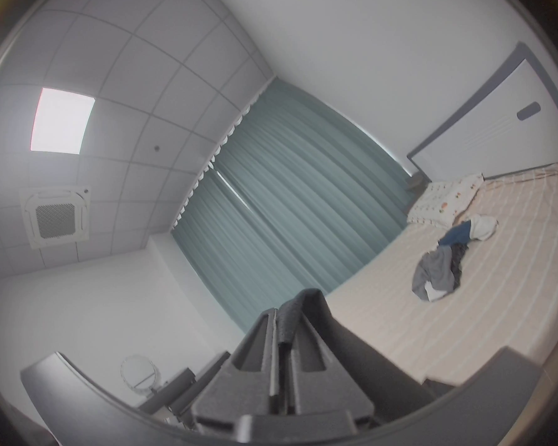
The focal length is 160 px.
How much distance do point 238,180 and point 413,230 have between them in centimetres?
214.2

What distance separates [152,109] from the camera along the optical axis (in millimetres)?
1187

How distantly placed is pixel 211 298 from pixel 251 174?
2168mm

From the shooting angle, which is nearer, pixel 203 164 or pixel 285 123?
pixel 285 123

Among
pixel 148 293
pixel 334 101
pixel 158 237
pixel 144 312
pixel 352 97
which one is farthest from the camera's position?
pixel 158 237

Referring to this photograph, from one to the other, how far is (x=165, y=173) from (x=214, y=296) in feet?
7.071

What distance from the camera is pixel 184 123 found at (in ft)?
5.324

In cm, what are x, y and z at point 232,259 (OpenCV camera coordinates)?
(-70.2, 55.8, 238.1)

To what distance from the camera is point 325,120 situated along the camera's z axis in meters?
1.763

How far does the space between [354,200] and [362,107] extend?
0.980 m

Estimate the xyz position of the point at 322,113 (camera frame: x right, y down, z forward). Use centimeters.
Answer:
(54.8, -137.3, 176.5)

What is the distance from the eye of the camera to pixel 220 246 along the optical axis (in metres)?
2.456

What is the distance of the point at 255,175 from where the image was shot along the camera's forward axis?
2144mm

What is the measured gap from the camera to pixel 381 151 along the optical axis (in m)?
1.570

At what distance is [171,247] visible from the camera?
2695mm

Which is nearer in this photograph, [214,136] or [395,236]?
[395,236]

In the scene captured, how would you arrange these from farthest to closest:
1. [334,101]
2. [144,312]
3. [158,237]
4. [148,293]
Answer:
[158,237], [148,293], [144,312], [334,101]

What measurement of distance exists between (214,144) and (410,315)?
2818 millimetres

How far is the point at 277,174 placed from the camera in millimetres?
2029

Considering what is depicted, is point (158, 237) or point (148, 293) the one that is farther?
point (158, 237)

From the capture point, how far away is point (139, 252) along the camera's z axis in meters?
2.424

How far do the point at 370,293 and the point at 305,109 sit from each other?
2.162m

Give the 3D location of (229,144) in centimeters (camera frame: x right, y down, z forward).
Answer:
(-74.8, -119.3, 226.0)
